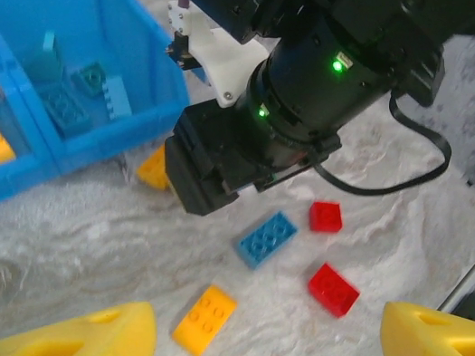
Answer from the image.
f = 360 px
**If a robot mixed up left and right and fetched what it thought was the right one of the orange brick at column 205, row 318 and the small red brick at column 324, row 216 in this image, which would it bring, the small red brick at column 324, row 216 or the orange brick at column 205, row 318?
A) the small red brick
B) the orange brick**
B)

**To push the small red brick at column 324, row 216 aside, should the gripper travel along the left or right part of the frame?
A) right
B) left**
A)

